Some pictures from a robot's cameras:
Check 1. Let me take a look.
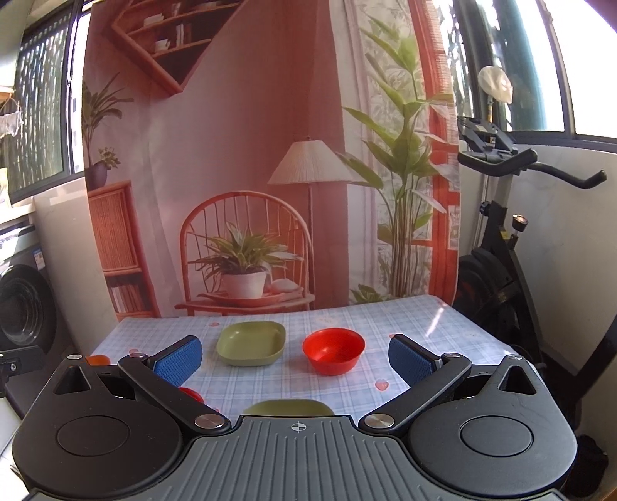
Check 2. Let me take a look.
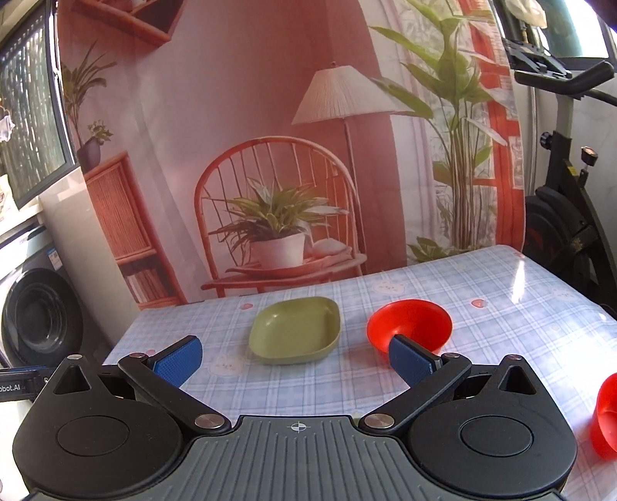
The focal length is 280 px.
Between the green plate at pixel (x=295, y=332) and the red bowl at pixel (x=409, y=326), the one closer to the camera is the red bowl.
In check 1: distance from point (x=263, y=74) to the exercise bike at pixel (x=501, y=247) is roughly 91.8 centimeters
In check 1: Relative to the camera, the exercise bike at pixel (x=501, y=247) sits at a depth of 77.2 centimeters.
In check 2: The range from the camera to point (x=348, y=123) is 59.2 centimeters.
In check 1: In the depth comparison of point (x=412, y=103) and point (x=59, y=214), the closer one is point (x=412, y=103).
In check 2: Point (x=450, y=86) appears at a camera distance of 52.1 centimeters.
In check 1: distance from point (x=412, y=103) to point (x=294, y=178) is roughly 44.6 centimeters
